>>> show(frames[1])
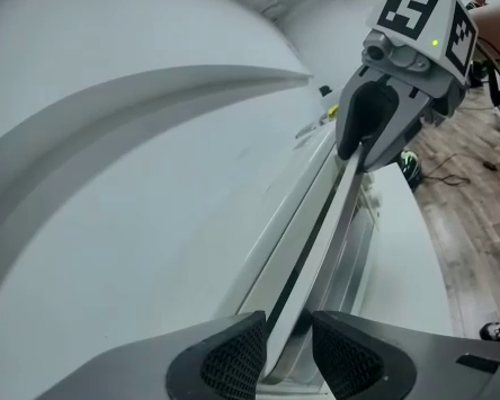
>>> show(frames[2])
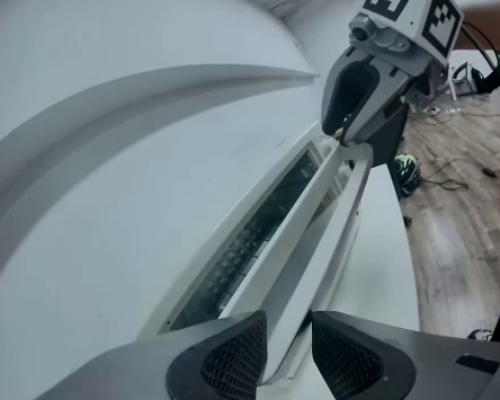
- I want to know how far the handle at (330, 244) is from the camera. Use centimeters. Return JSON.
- {"answer_cm": 11}
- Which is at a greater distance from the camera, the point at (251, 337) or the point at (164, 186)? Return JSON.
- {"answer": "point at (164, 186)"}
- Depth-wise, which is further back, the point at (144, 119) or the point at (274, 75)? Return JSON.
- {"answer": "point at (274, 75)"}
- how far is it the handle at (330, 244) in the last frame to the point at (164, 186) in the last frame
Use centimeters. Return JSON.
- {"answer_cm": 62}
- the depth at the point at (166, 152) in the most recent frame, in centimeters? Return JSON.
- {"answer_cm": 65}
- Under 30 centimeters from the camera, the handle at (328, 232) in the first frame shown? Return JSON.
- {"answer": true}
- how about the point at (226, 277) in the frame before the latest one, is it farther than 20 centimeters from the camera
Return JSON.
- {"answer": false}
